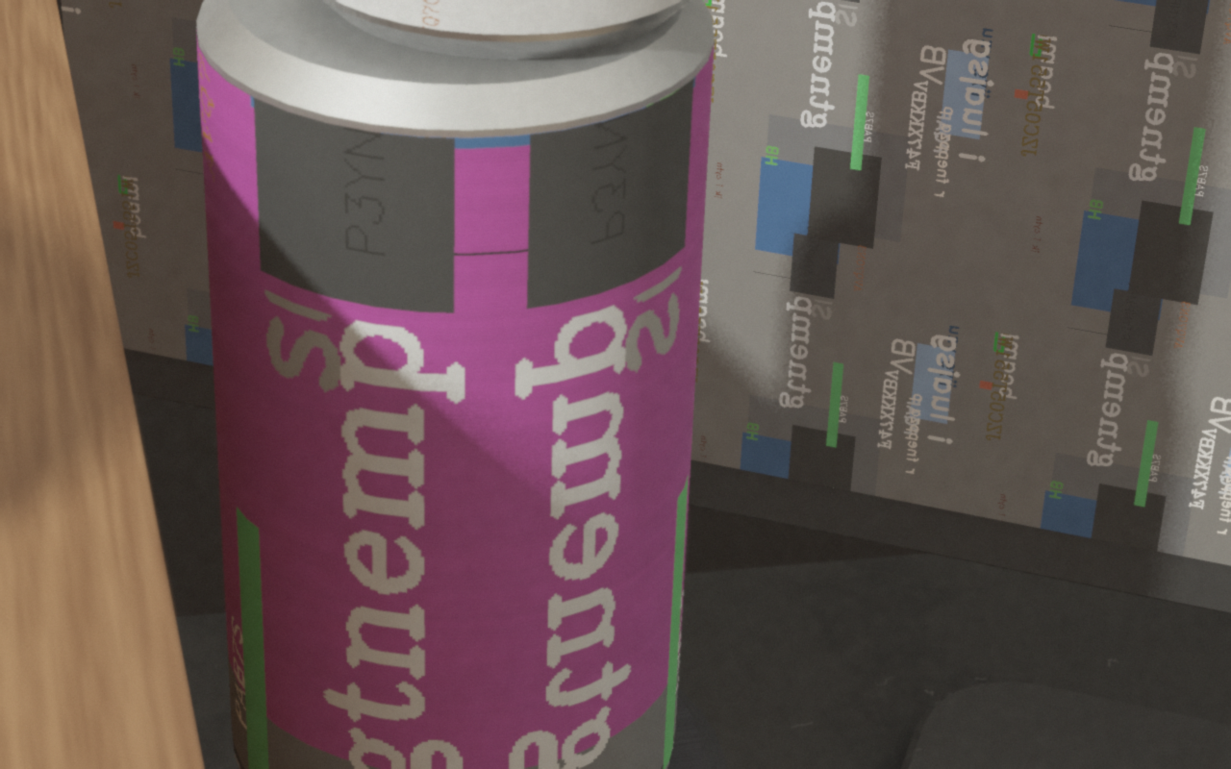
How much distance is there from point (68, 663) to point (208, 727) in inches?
16.79

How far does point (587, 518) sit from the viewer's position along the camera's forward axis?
0.349m

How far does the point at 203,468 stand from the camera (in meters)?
0.851

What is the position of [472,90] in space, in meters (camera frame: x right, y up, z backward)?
(-0.017, 0.035, -0.315)

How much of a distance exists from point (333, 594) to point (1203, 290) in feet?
0.659

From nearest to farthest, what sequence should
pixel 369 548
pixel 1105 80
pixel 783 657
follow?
pixel 369 548
pixel 1105 80
pixel 783 657

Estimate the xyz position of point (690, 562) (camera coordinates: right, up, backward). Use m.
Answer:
(0.025, -0.061, -0.907)

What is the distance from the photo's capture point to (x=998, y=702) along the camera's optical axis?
638 millimetres

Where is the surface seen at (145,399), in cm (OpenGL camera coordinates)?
(-14.7, -0.5, -83.4)

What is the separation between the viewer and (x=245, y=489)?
1.168 feet

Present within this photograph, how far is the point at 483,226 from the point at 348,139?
0.063 feet

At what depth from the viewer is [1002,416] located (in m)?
0.510

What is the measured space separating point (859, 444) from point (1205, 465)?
0.219 ft

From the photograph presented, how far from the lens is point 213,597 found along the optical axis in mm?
877

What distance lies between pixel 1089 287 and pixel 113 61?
19.8 centimetres

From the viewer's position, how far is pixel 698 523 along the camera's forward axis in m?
0.899

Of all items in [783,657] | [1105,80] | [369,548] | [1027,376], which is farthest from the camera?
[783,657]

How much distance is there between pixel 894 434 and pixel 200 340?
14.8cm

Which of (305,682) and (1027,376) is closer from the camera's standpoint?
(305,682)

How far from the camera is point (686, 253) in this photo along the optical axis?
0.345 meters

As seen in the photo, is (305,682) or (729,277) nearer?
(305,682)

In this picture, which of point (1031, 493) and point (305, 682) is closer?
point (305, 682)

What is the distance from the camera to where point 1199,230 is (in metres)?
0.479
